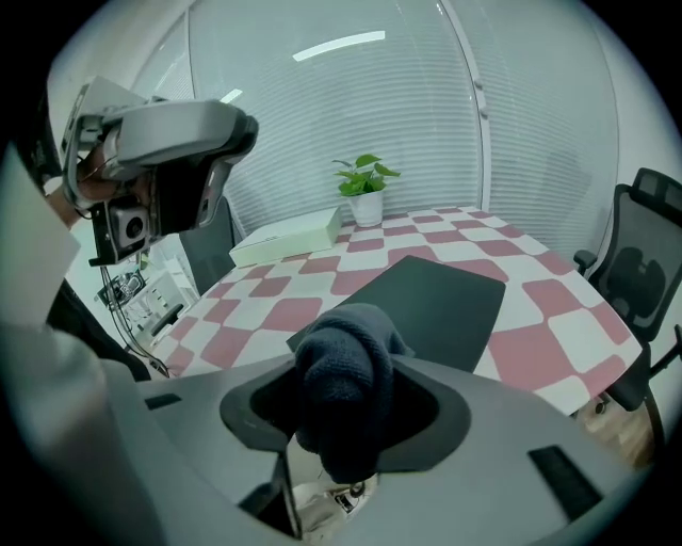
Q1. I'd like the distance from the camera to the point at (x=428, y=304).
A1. 15.7 centimetres.

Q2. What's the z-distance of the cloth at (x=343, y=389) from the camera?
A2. Somewhere near 6.5 centimetres.

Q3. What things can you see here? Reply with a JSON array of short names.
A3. ["potted plant", "pale flat box", "checkered table", "dark flat mat", "dark cloth", "office chair", "window blinds", "gripper", "another gripper device with a camera"]

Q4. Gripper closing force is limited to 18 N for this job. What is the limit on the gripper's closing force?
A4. 18 N

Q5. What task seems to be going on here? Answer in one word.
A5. Folding

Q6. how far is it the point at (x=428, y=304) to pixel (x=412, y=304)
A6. approx 1.7 centimetres

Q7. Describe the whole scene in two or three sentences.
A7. A gripper holds a bunched dark cloth over a table with a pink and white checkered top, where a dark flat mat lies. A potted plant and a pale flat box sit toward the back, in front of closed blinds. Another gripper device is at the left, and an office chair stands at the right.

